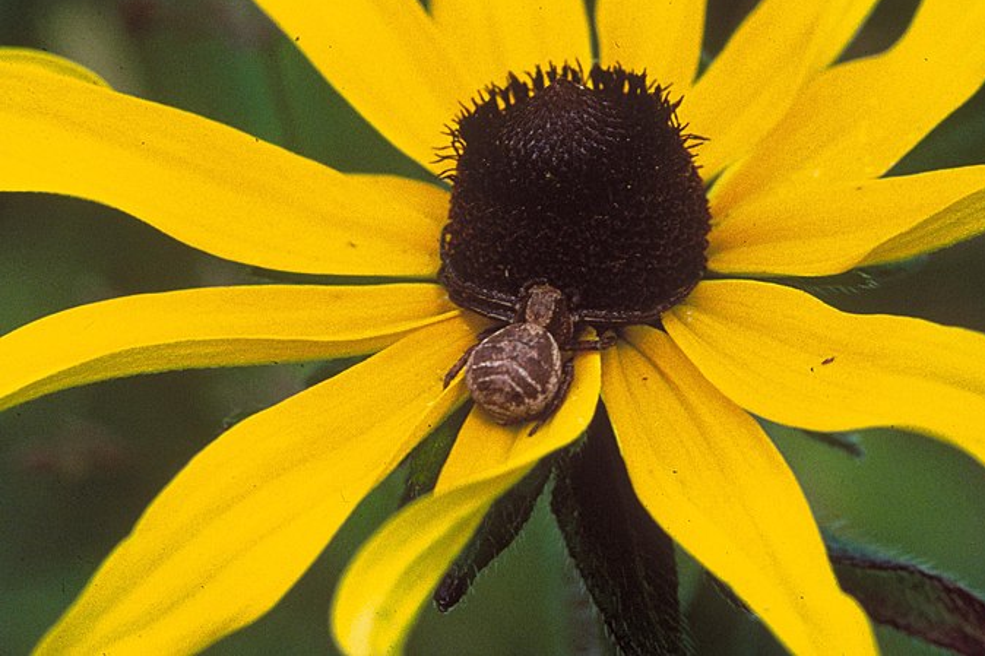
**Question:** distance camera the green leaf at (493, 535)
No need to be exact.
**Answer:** It's about 109 mm away.

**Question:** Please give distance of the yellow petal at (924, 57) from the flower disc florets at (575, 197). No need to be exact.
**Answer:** Around 22 mm.

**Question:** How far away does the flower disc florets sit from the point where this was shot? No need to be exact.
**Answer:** 119 mm.

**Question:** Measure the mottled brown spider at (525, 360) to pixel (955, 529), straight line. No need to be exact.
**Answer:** 64 mm or so.

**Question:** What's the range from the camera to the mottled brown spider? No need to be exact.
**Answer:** Its depth is about 110 mm.

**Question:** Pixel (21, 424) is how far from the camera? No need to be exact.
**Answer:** The camera is 157 mm from pixel (21, 424).

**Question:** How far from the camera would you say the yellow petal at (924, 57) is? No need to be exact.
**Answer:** 126 mm from the camera.

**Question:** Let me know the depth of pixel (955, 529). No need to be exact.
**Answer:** About 165 mm from the camera.

